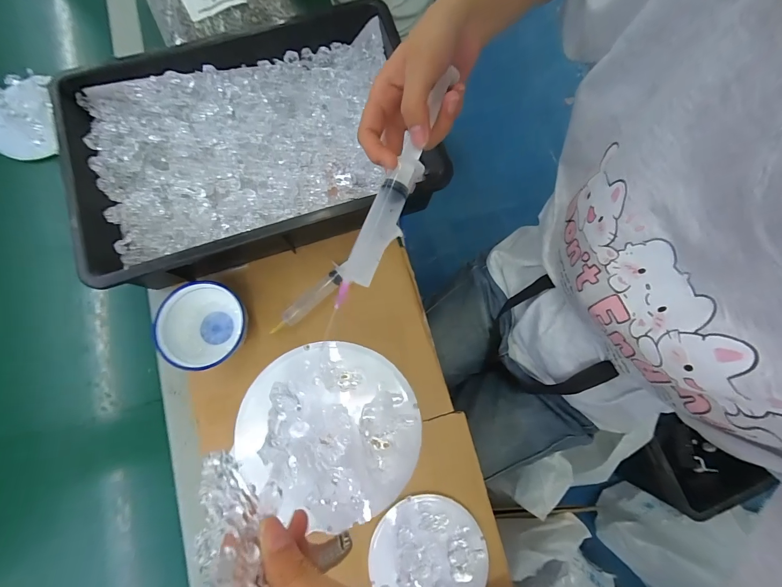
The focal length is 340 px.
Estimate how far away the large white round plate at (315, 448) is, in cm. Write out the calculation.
Edges: (330, 340), (330, 534)
Actual span ≈ 13.5 cm
Span in the image = 534 - 340 = 194 px
Distance from the camera = focal length × actual span / span in the image = 340 × 13.5 / 194 = 23.7 cm
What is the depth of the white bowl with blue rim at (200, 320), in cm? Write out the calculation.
Edges: (153, 325), (247, 325)
Actual span ≈ 11.1 cm
Span in the image = 247 - 153 = 94 px
Distance from the camera = focal length × actual span / span in the image = 340 × 11.1 / 94 = 40.1 cm
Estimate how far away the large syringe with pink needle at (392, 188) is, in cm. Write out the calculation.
Edges: (458, 71), (327, 334)
Actual span ≈ 21.1 cm
Span in the image = √((458 - 327)² + (334 - 71)²) = 294 px
Distance from the camera = focal length × actual span / span in the image = 340 × 21.1 / 294 = 24.4 cm
